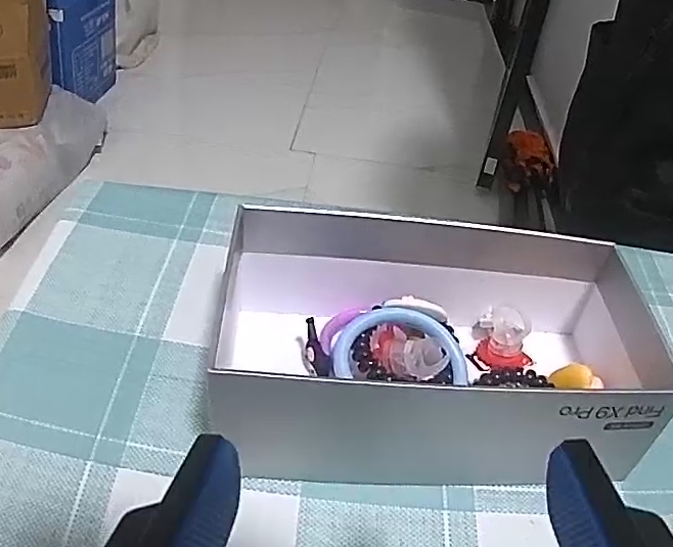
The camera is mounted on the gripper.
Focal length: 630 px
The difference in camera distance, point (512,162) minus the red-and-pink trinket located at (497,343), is 0.883 meters.
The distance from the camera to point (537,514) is 0.238 meters.
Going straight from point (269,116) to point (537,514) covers 1.224 meters.
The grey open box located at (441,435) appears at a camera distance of 0.221 meters.
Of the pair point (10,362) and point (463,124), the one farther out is point (463,124).
